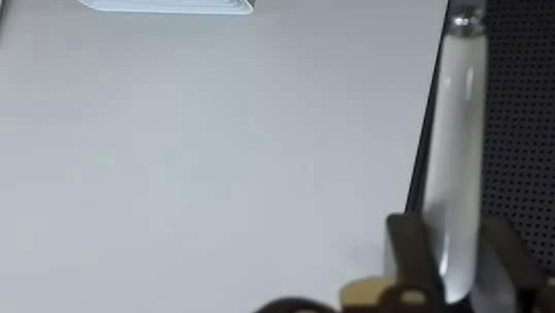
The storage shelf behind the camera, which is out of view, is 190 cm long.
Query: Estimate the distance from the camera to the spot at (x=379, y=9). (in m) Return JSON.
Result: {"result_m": 1.078}
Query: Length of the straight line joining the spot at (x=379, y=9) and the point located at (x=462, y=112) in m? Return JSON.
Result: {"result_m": 0.950}
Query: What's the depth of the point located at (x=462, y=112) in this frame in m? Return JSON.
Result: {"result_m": 0.155}
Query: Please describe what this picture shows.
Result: A gripper holds an object with a glossy white handle and a metallic collar at the right side of a pale tabletop, beside a dark perforated surface.
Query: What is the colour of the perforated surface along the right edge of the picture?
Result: The perforated surface is black.
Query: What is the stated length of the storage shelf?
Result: 190 cm
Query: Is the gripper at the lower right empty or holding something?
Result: Holding something
